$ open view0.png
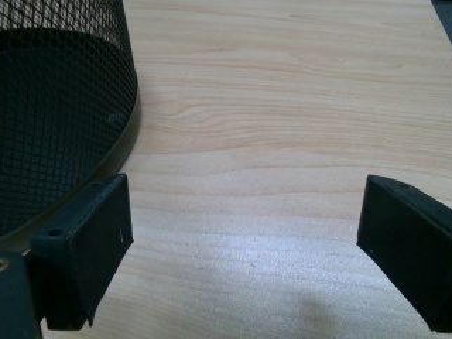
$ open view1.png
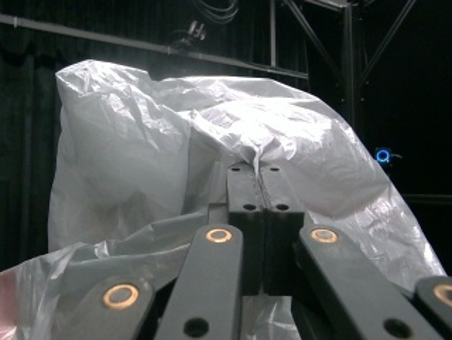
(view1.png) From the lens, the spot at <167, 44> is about 217 cm away.
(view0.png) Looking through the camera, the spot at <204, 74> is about 21 cm away.
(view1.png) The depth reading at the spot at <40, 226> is 179 cm.
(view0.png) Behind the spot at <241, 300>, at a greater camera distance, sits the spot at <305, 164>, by 4 cm.
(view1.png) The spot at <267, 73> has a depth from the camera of 238 cm.
